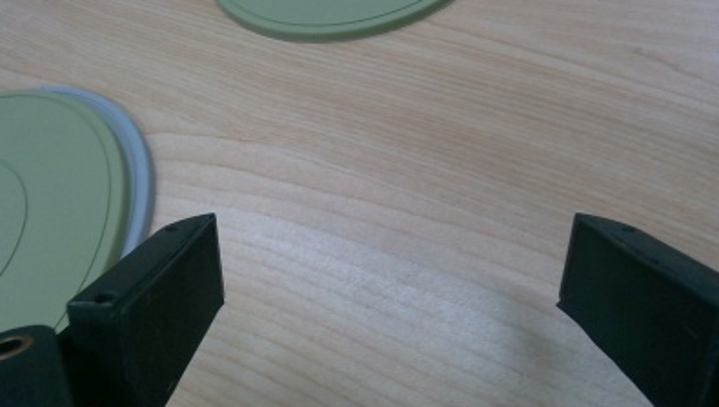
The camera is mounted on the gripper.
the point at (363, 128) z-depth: 16.0 centimeters
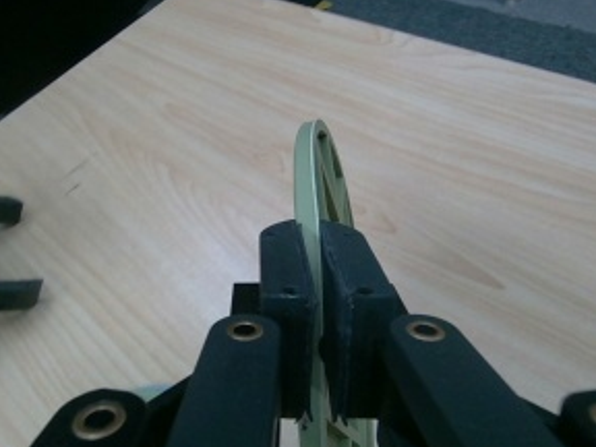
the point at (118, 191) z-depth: 36.9 centimeters
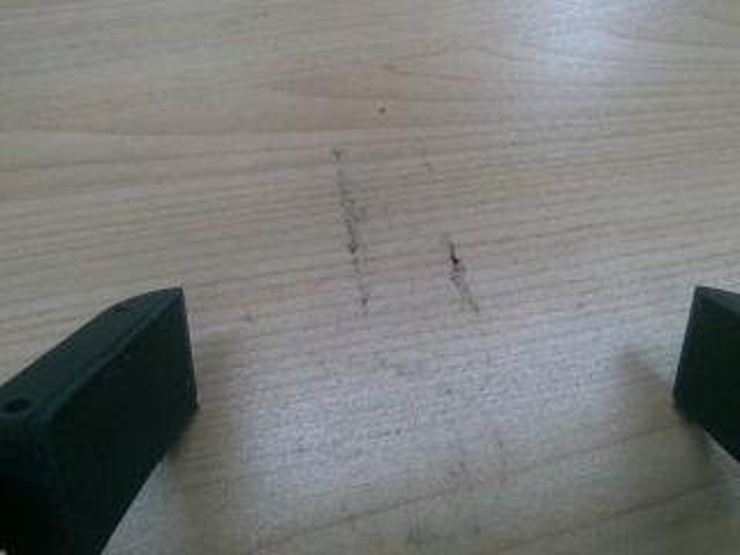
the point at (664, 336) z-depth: 10.2 centimeters
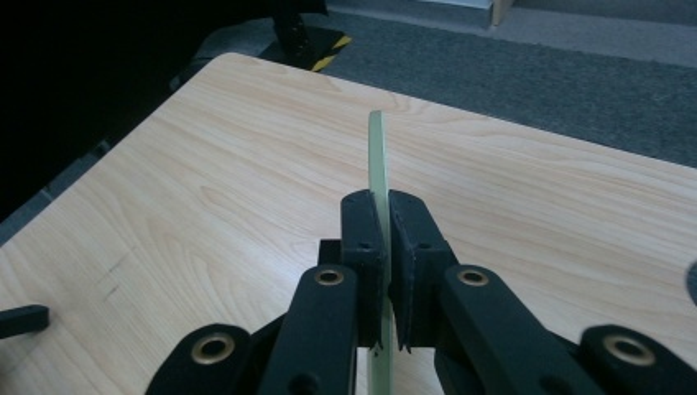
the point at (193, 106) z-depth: 43.4 centimeters
